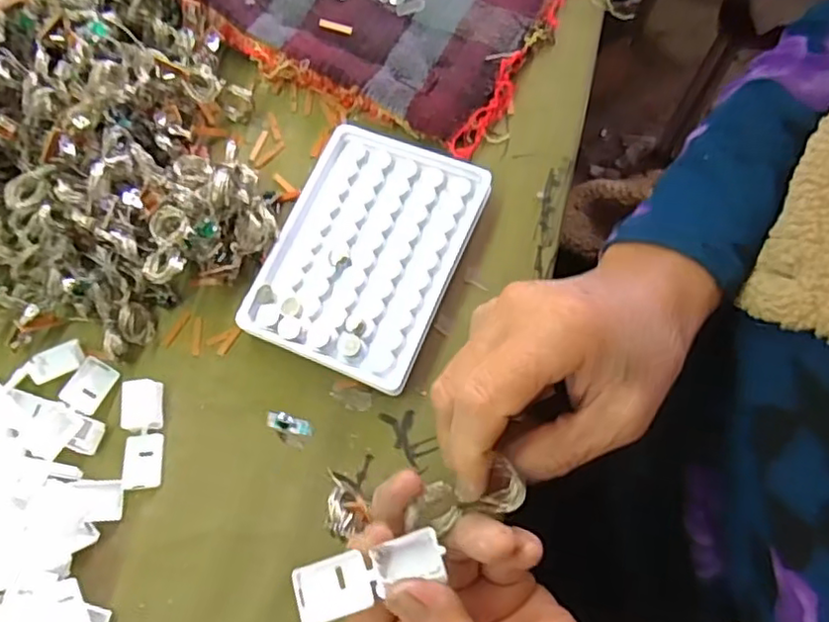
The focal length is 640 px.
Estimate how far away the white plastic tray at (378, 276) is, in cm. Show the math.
Edges: (413, 144), (315, 363)
Real size ~ 12.9 cm
Size in the image = sqrt((413 - 315)**2 + (363 - 144)**2) = 240 px
Distance from the camera = focal length * real size / size in the image = 640 * 12.9 / 240 = 34.4 cm
